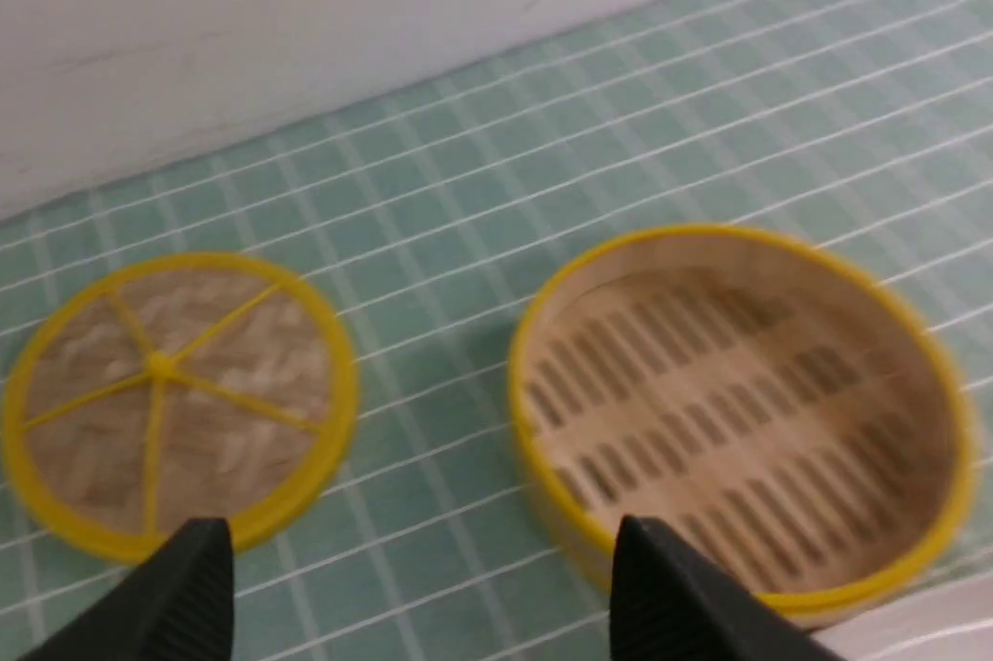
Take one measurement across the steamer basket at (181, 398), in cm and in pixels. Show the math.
Physical size ≈ 21.0 cm
Edges: (1, 428), (356, 384)
Size in pixels = sqrt((356 - 1)^2 + (428 - 384)^2) = 358 px
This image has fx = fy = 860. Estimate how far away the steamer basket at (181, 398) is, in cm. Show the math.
Depth = focal length * physical size / size in pixels = 860 * 21.0 / 358 = 50.4 cm
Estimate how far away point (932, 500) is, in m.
0.41
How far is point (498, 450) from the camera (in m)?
0.50
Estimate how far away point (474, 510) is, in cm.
48.5
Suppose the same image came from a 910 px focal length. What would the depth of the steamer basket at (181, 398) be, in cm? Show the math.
Depth = focal length * physical size / size in pixels = 910 * 21.0 / 358 = 53.4 cm
